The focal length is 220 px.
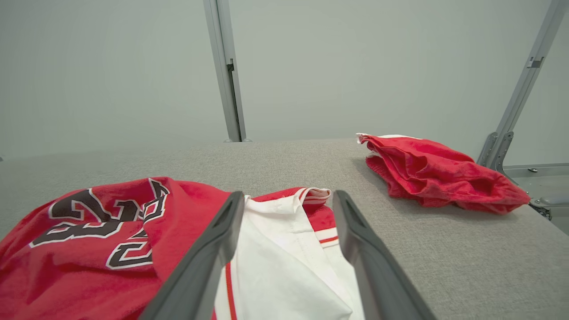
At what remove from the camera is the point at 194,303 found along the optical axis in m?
0.058

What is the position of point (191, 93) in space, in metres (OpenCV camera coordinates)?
(-0.313, -0.284, 0.735)

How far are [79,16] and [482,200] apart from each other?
102.2cm

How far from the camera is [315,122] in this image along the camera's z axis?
2.620 feet

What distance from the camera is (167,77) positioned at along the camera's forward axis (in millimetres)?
704

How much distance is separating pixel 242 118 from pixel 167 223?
2.163 feet

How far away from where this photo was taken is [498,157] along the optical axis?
0.871m

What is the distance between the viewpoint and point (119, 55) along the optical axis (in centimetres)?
66.4

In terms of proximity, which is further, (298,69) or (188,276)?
(298,69)

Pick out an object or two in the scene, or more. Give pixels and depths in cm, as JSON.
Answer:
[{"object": "folded red garment", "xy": [435, 173], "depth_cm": 23.4}]

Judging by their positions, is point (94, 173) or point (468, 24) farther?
point (468, 24)

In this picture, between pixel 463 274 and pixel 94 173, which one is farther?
pixel 94 173

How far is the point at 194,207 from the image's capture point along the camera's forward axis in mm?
192

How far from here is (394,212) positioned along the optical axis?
259mm

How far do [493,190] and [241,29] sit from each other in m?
0.710

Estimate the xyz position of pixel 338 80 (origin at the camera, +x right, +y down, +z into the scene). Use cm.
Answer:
(17.8, -32.3, 72.5)

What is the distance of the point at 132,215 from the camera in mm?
221

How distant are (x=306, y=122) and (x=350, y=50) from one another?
261 mm
